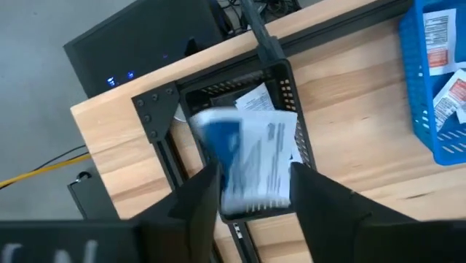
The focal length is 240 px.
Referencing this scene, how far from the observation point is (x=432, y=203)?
10.73 inches

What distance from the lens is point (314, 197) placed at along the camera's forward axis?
7.8cm

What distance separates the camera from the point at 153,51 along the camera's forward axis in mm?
630

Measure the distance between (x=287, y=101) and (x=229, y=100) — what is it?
67mm

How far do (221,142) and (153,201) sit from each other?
0.899 ft

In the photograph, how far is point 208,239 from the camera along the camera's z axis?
0.255ft

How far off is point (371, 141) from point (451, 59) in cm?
10.8

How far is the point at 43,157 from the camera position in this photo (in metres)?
1.390

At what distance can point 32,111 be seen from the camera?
133.9 centimetres

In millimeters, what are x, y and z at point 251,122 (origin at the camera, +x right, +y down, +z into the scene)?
(7, -5, 100)

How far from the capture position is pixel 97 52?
0.659 m

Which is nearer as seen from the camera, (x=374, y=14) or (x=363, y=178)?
(x=374, y=14)

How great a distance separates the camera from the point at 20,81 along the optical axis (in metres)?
1.310

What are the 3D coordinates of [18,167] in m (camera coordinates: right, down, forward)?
(-1.336, 0.204, 1.440)

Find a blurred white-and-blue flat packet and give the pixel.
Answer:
(251, 159)

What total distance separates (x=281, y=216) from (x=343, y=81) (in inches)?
7.18

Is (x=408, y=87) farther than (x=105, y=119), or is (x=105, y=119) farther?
(x=105, y=119)

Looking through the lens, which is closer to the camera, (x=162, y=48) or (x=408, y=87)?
(x=408, y=87)
